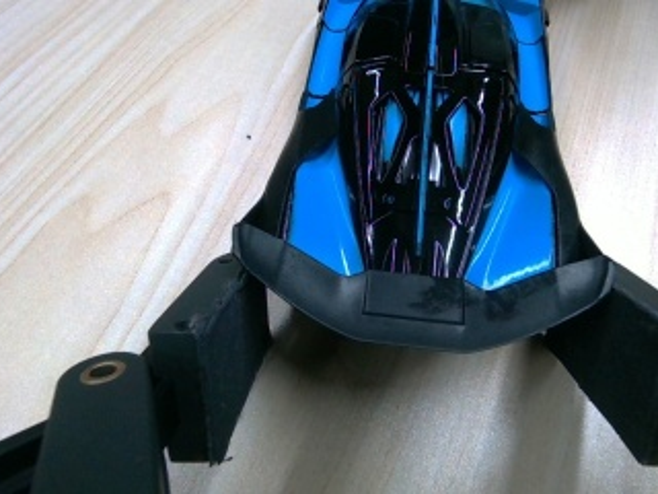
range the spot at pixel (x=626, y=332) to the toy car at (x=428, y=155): 1.8 in
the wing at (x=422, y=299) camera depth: 2.7 in
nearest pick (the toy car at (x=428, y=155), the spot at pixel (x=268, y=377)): the toy car at (x=428, y=155)
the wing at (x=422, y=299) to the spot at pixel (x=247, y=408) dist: 2.1 in
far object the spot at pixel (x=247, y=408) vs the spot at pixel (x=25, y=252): the spot at pixel (x=25, y=252)
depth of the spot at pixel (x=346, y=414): 3.9 in
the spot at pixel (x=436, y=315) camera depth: 2.7 in
